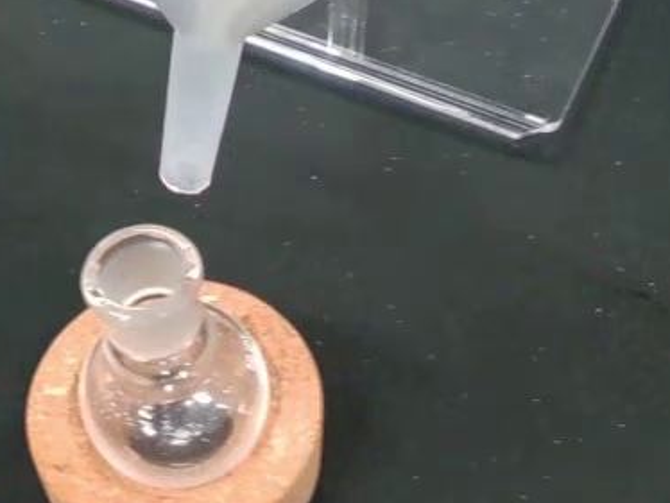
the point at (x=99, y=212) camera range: 36.1 centimetres
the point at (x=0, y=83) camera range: 39.3 centimetres
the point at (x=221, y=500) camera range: 27.6 centimetres
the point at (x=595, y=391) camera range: 33.4 centimetres
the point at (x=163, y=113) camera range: 38.8 centimetres
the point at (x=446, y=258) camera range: 35.9 centimetres
